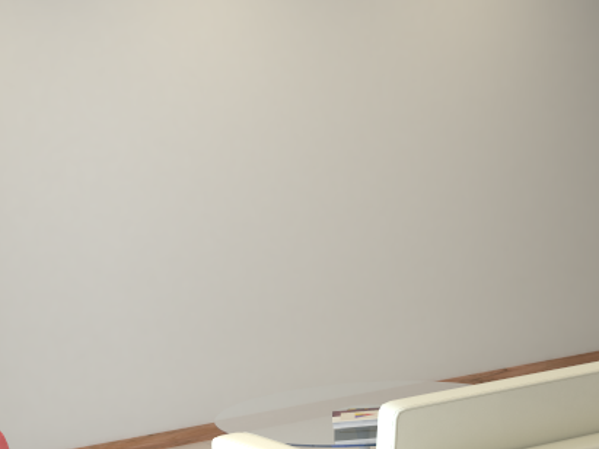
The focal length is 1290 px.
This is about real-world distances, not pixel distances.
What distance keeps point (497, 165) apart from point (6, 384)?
3514 mm

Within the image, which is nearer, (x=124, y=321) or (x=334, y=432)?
(x=334, y=432)

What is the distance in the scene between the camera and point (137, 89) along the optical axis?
24.3 feet

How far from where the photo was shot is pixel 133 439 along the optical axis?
7.36 metres

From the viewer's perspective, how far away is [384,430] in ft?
10.7

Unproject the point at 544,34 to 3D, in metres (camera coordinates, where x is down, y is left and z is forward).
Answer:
(-1.25, -1.60, 8.75)

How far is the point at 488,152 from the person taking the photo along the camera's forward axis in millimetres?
8535

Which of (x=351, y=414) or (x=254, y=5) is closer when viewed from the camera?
(x=351, y=414)

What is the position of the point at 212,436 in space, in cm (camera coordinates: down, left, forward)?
(125, 52, 759)

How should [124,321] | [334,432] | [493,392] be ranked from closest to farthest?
[493,392] → [334,432] → [124,321]

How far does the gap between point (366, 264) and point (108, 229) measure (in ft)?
5.60

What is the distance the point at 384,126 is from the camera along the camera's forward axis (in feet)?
26.8

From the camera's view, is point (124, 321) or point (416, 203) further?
point (416, 203)

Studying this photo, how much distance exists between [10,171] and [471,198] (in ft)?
9.99

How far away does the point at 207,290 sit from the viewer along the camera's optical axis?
7.60m

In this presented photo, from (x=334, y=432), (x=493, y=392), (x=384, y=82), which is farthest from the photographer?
(x=384, y=82)

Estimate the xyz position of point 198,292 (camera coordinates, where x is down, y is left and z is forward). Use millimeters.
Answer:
(399, 592, 7575)

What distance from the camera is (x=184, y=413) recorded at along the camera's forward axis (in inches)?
296

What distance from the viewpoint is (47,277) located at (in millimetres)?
7144

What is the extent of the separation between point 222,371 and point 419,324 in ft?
4.52

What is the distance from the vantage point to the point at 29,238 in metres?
7.10

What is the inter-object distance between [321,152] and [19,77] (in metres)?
1.94

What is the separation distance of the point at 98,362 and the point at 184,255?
80 centimetres
